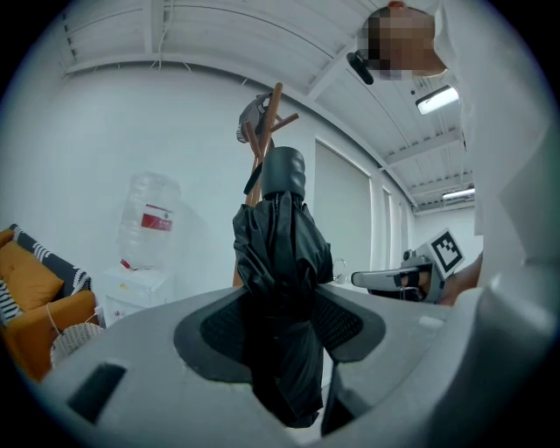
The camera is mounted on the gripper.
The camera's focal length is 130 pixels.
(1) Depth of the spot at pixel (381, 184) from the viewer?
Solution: 2.05 meters.
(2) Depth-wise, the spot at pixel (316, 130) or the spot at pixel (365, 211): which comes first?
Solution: The spot at pixel (316, 130).
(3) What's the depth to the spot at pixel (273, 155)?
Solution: 0.10 meters.
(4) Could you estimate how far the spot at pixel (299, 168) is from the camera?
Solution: 0.11 meters.
